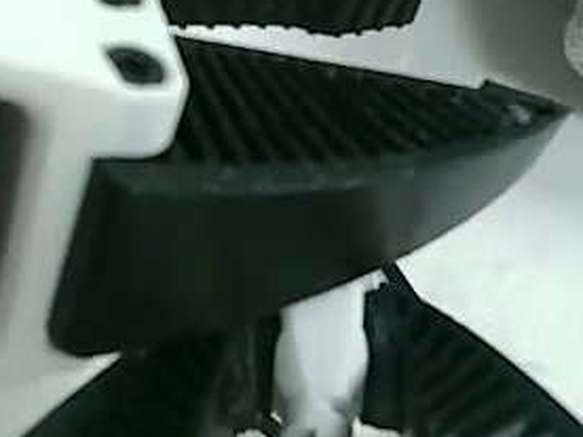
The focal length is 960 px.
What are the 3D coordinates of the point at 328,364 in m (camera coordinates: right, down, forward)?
(0.005, 0.018, 0.120)

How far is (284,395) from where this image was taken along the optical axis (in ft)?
0.40

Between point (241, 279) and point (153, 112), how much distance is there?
0.02m

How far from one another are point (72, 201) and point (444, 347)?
5.5 cm

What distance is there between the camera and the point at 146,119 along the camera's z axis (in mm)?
79

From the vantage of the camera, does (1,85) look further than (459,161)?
No

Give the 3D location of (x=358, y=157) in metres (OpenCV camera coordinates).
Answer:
(0.007, -0.006, 0.096)

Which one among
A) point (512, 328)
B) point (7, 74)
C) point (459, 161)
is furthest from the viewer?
point (512, 328)

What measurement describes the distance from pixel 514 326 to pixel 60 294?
0.25 metres

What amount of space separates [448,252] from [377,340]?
8.30 inches

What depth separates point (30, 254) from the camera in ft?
0.27

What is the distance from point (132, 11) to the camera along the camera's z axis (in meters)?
0.08

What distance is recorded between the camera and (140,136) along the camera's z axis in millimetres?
80

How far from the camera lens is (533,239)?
1.125ft

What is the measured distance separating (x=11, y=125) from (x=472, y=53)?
35.5 centimetres

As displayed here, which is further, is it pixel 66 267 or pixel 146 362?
pixel 146 362

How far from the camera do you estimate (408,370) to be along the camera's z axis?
0.12m

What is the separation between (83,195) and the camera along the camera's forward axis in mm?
81

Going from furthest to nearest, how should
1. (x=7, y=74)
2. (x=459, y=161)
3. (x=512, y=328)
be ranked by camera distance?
1. (x=512, y=328)
2. (x=459, y=161)
3. (x=7, y=74)

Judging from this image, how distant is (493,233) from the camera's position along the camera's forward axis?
340mm

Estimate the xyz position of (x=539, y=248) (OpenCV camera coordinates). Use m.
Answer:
(0.088, 0.011, 0.340)
